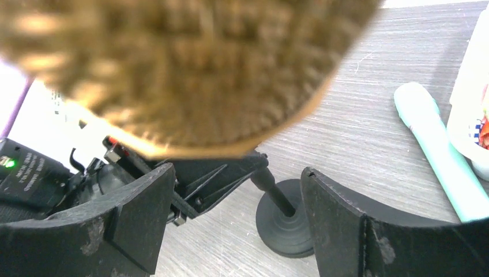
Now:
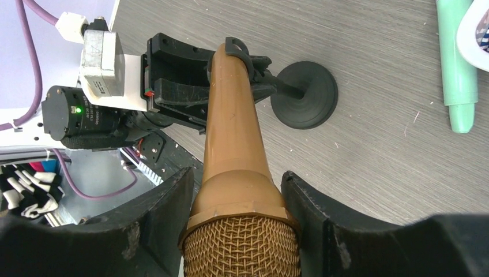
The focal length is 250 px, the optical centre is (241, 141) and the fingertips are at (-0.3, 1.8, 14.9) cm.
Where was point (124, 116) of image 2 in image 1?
[72, 192]
